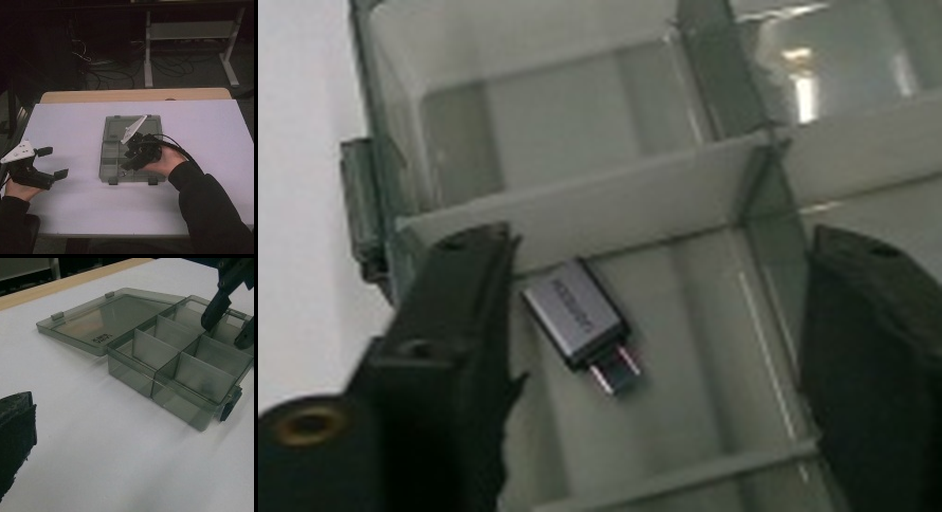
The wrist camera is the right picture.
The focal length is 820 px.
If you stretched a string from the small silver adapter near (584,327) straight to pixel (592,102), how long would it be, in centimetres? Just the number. 5.3
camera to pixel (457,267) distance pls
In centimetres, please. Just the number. 9.3
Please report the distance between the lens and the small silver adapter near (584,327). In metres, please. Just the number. 0.159
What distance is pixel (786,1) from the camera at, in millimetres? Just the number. 182
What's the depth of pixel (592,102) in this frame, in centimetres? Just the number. 18.1
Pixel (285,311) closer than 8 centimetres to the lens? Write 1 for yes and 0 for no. 0
